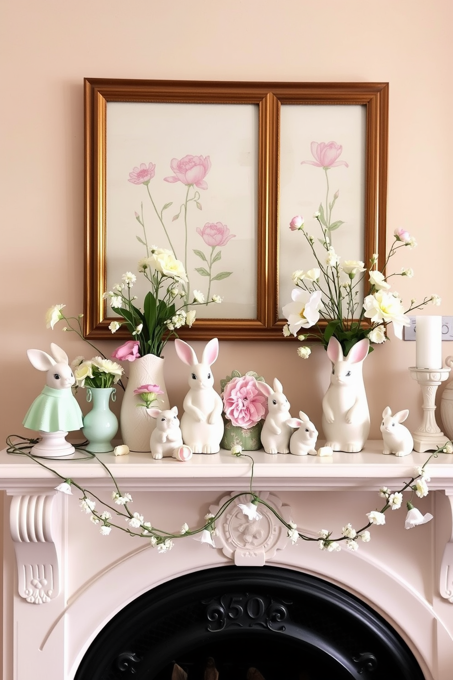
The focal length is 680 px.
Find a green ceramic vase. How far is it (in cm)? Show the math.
Pixel: (100, 420)
Edge pixels: (99, 453), (101, 387)
Apparent size = sqrt((101 - 99)^2 + (453 - 387)^2) = 66 px
Physical size ≈ 15.2 cm
Depth = focal length * physical size / apparent size = 680 * 15.2 / 66 = 156.6 cm
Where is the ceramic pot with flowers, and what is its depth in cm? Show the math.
Pixel: (141, 400)
Edge pixels: (133, 450), (150, 355)
Apparent size = sqrt((150 - 133)^2 + (450 - 355)^2) = 97 px
Physical size ≈ 22.7 cm
Depth = focal length * physical size / apparent size = 680 * 22.7 / 97 = 159.1 cm
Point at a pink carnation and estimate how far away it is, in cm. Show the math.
Pixel: (244, 402)
Edge pixels: (238, 377), (250, 427)
Apparent size = sqrt((250 - 238)^2 + (427 - 377)^2) = 51 px
Physical size ≈ 11.7 cm
Depth = focal length * physical size / apparent size = 680 * 11.7 / 51 = 156.0 cm
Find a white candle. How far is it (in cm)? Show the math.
Pixel: (429, 342)
Edge pixels: (428, 316), (429, 368)
Apparent size = sqrt((429 - 428)^2 + (368 - 316)^2) = 52 px
Physical size ≈ 12.1 cm
Depth = focal length * physical size / apparent size = 680 * 12.1 / 52 = 158.2 cm
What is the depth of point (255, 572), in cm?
163.7
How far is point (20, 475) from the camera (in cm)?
148.0
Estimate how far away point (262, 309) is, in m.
1.703
